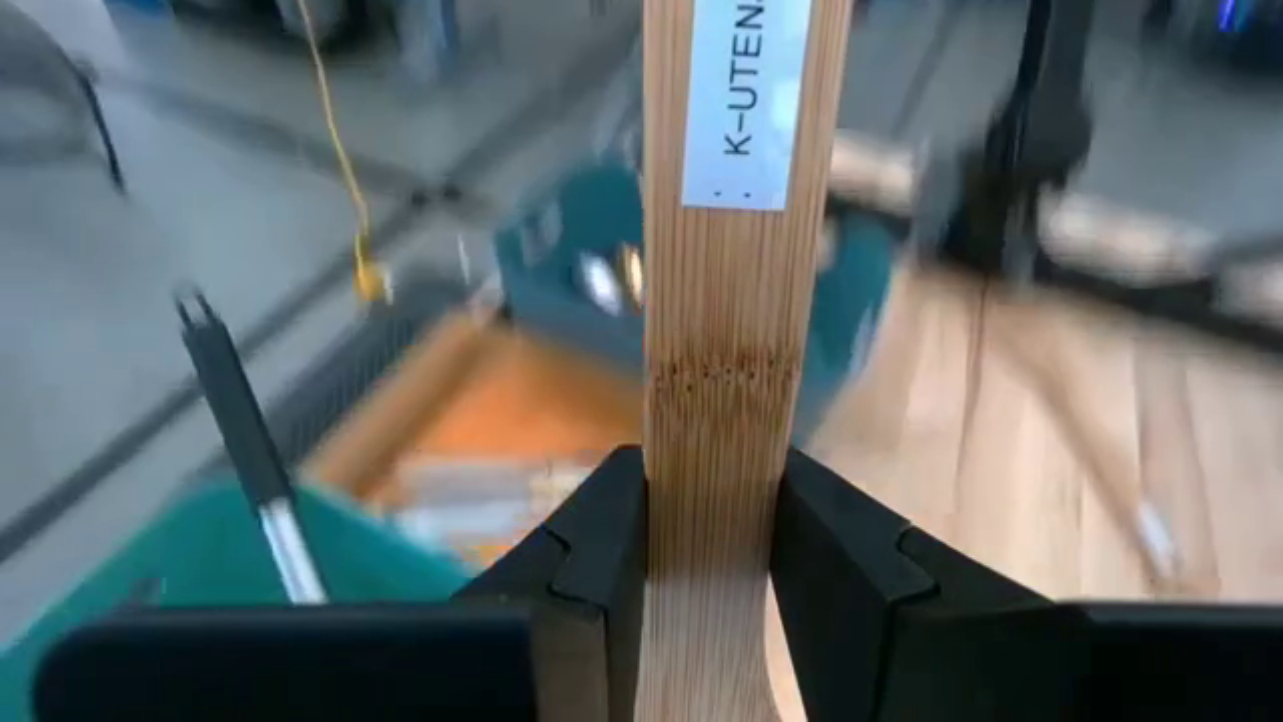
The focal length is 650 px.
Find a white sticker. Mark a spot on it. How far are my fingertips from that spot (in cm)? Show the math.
Where the fingertips would meet: at (707, 481), depth ≈ 11.0 cm
White sticker: at (718, 107), depth ≈ 7.1 cm
Forward = object depth - fingertip depth = 7.1 - 11.0 = -3.9 cm
Right of the fingertips ≈ -0.2 cm
Down from the fingertips ≈ -4.8 cm
Straight-line distance = √(forward² + right² + down²) = √((-3.9)² + (-0.2)² + (-4.8)²) = 6.2 cm
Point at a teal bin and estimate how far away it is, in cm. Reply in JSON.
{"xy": [193, 562], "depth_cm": 33.3}
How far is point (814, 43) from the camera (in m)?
0.069
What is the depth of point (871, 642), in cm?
6.5
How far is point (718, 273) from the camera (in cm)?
7.9
